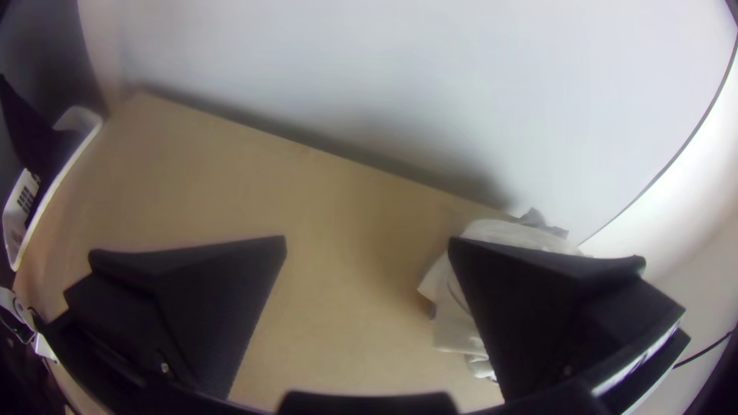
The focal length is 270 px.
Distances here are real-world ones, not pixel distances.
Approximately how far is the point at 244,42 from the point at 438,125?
48.2 centimetres

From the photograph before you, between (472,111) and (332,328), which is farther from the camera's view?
(472,111)

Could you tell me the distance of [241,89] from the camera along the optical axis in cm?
61.1

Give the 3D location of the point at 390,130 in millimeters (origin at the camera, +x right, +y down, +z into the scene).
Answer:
(46, -104, 594)

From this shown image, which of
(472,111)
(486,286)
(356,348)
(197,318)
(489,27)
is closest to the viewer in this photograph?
(197,318)

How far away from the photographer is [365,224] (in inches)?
17.18

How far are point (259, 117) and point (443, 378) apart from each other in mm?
722

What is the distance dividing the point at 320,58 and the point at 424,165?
0.354 metres

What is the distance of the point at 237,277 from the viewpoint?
69 millimetres

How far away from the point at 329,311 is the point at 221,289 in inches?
12.51

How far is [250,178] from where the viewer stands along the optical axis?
0.447m

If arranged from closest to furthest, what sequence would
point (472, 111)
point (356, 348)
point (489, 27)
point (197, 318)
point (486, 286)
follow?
point (197, 318)
point (486, 286)
point (356, 348)
point (489, 27)
point (472, 111)

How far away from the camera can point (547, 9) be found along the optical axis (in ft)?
0.972

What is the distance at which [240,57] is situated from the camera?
1.755 ft

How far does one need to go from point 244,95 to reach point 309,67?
0.228 metres

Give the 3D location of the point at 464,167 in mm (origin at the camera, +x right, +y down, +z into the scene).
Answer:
(231, -20, 615)

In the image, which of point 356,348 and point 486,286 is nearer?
point 486,286

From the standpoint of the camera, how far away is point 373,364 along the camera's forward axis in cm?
29.6

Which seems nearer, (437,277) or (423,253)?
(437,277)

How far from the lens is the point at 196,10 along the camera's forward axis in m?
0.444

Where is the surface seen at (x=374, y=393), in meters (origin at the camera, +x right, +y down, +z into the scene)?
(0.007, 0.294, 0.268)

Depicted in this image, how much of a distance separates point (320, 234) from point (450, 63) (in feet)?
1.232

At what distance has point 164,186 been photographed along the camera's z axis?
391 mm
